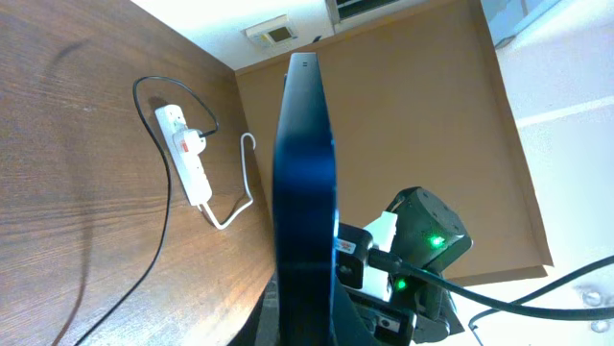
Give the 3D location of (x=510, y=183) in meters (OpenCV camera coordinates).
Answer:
(0.567, 0.026, 0.862)

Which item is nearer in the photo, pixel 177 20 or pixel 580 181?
pixel 177 20

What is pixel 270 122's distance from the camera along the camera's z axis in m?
1.06

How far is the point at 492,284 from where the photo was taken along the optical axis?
2.895ft

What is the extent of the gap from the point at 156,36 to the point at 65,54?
0.27 m

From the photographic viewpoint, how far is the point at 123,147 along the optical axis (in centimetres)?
49.9

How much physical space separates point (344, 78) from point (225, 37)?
1.209 feet

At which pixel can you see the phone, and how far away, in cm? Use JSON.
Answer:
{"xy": [304, 192], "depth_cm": 5.6}

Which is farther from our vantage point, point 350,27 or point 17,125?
point 350,27

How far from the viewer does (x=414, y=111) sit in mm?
920

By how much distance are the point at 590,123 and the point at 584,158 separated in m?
0.18

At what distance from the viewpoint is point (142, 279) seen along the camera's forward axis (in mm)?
471

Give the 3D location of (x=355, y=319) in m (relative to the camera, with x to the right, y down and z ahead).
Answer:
(0.010, 0.030, 0.064)

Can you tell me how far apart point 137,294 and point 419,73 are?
0.88 metres

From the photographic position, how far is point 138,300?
1.487 ft

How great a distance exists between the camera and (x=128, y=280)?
445mm

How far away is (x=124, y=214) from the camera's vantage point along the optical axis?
466mm

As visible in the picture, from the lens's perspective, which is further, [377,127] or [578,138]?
[578,138]
